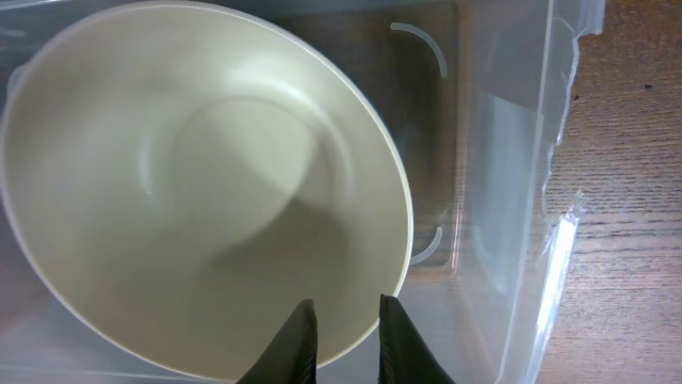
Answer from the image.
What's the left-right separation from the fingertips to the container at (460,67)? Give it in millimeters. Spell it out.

Right: sixty-four millimetres

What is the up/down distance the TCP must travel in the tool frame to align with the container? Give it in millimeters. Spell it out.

Up: fifty-five millimetres

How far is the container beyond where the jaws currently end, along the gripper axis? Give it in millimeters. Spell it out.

One hundred twenty-one millimetres

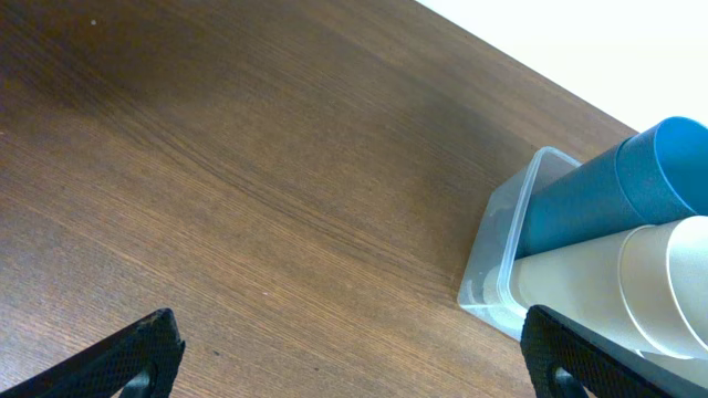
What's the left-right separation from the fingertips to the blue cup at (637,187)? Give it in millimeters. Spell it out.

Right: two hundred thirteen millimetres

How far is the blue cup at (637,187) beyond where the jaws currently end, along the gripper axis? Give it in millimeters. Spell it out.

One hundred seventy-three millimetres

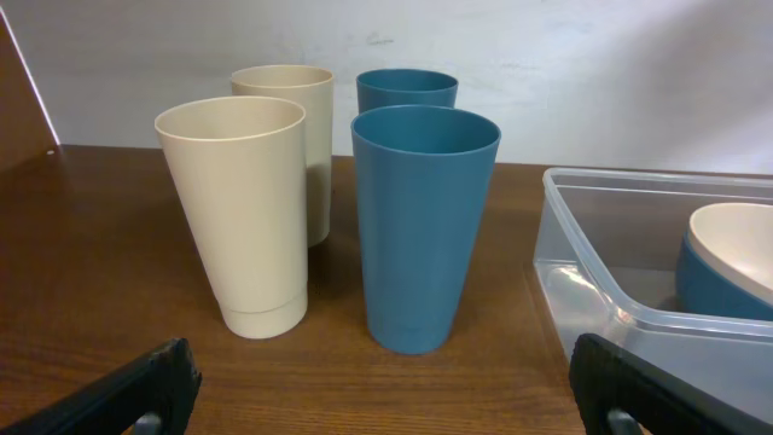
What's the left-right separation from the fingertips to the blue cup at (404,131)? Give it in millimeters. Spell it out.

Right: twelve millimetres

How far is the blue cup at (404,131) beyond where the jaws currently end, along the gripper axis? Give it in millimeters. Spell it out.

Two hundred five millimetres

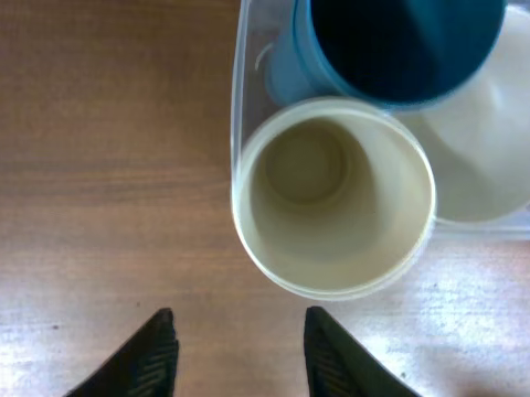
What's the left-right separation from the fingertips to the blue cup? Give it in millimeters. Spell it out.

Right: one hundred one millimetres

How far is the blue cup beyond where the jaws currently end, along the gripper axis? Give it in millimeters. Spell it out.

One hundred thirty-five millimetres

